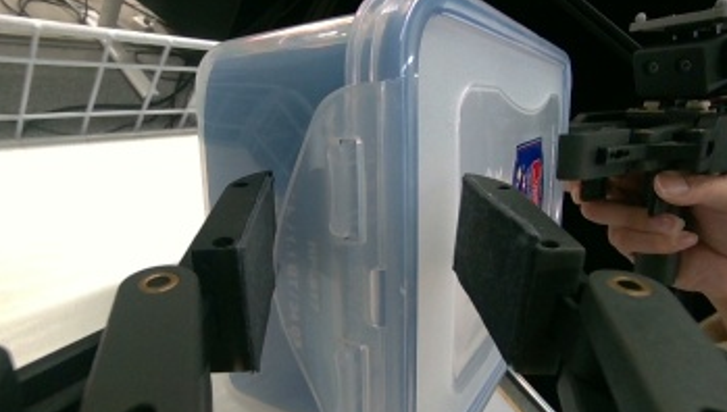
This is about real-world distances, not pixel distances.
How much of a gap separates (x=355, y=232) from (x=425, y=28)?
0.172ft

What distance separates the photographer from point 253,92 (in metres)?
0.138

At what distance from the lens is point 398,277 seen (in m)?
0.108

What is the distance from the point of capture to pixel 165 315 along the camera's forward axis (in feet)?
0.207

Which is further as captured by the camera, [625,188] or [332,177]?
[625,188]

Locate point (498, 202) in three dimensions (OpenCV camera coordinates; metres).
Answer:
(0.028, -0.001, 0.097)

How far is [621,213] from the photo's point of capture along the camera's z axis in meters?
0.293

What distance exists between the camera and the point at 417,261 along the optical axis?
0.112m

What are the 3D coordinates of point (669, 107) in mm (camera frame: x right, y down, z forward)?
(181, -59, 279)

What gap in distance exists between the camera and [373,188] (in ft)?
0.353

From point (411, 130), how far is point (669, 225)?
245 millimetres

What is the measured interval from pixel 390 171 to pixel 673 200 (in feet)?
0.694

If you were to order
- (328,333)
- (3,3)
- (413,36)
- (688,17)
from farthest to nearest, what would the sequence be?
(3,3) > (688,17) > (328,333) > (413,36)

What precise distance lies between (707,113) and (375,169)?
0.240 meters

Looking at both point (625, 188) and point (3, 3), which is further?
point (3, 3)

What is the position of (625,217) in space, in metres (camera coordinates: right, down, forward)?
(0.163, 0.007, 0.290)

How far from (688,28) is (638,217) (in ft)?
0.365

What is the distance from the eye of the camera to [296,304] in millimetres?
140

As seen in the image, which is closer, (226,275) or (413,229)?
(226,275)

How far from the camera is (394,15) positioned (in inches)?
4.01

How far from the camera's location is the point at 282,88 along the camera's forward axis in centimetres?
13.0

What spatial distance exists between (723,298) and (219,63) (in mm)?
355

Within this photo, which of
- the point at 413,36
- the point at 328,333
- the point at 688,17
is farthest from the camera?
the point at 688,17
